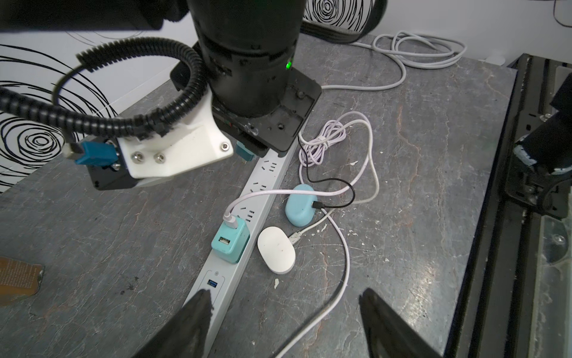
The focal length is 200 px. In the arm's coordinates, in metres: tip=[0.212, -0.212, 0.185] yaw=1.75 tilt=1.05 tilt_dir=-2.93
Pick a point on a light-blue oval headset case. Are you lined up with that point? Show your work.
Light-blue oval headset case: pixel (300, 204)
Spot straight below the gripper: (292, 311)
Error right in the picture ~ 0.016 m
Error up in the picture ~ 0.120 m
Picture right, in the arm's axes = (cos(yaw), sin(yaw)) = (cos(1.75), sin(1.75)) = (-0.178, 0.984)
Picture up, in the arm's axes = (-sin(yaw), cos(yaw)) = (-0.984, -0.178)
Move = error right * picture right + error up * picture up = 0.016 * (-0.178, 0.984) + 0.120 * (-0.984, -0.178) = (-0.121, -0.006) m
Target = tip + move = (0.212, -0.212) + (-0.121, -0.006) = (0.091, -0.218) m
Length of the move = sqrt((-0.121)**2 + (-0.006)**2) = 0.121 m
Lined up (within 0.02 m)? 0.121 >= 0.02, so no
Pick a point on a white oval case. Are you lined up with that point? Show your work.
White oval case: pixel (276, 254)
Spot straight below the gripper: (292, 311)
Error right in the picture ~ -0.019 m
Error up in the picture ~ 0.058 m
Picture right, in the arm's axes = (cos(yaw), sin(yaw)) = (cos(1.75), sin(1.75)) = (-0.178, 0.984)
Picture up, in the arm's axes = (-sin(yaw), cos(yaw)) = (-0.984, -0.178)
Move = error right * picture right + error up * picture up = -0.019 * (-0.178, 0.984) + 0.058 * (-0.984, -0.178) = (-0.054, -0.029) m
Target = tip + move = (0.212, -0.212) + (-0.054, -0.029) = (0.158, -0.241) m
Length of the move = sqrt((-0.054)**2 + (-0.029)**2) = 0.061 m
Lined up (within 0.02 m)? 0.061 >= 0.02, so no
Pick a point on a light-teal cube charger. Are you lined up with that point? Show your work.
Light-teal cube charger: pixel (230, 243)
Spot straight below the gripper: (292, 311)
Error right in the picture ~ -0.064 m
Error up in the picture ~ 0.056 m
Picture right, in the arm's axes = (cos(yaw), sin(yaw)) = (cos(1.75), sin(1.75)) = (-0.178, 0.984)
Picture up, in the arm's axes = (-sin(yaw), cos(yaw)) = (-0.984, -0.178)
Move = error right * picture right + error up * picture up = -0.064 * (-0.178, 0.984) + 0.056 * (-0.984, -0.178) = (-0.044, -0.073) m
Target = tip + move = (0.212, -0.212) + (-0.044, -0.073) = (0.168, -0.285) m
Length of the move = sqrt((-0.044)**2 + (-0.073)**2) = 0.085 m
Lined up (within 0.02 m)? 0.085 >= 0.02, so no
